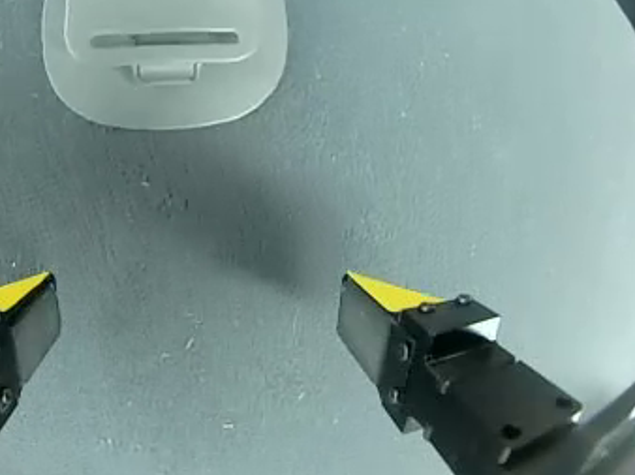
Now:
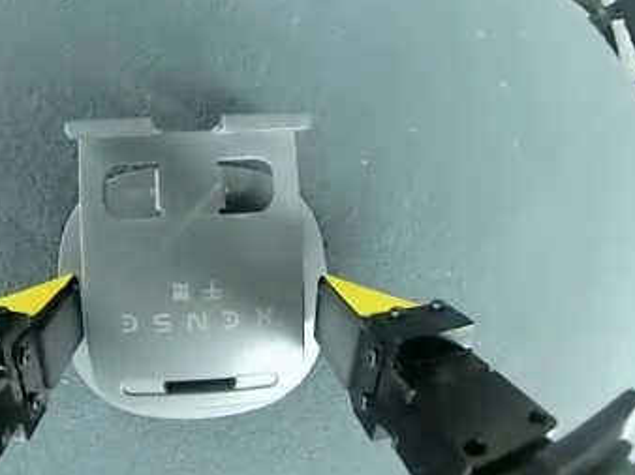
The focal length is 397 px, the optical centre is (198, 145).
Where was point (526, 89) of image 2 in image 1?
out of view
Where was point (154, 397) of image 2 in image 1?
[121, 53]
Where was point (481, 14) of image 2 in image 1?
out of view
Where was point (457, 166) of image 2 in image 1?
out of view
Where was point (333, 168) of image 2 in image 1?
out of view
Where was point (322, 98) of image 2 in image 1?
out of view
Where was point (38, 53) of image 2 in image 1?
out of view
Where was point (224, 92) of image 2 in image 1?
out of view
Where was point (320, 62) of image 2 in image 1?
out of view
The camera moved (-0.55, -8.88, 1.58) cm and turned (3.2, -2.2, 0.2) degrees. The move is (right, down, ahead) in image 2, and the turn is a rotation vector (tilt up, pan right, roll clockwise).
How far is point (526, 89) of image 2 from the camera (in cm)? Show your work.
Match in image 1: out of view, so can't triangulate
Depth: about 13.7 cm
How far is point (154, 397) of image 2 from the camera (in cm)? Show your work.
Match in image 1: (121, 53)
Lens distortion: too large to triangulate
Depth: about 9.3 cm
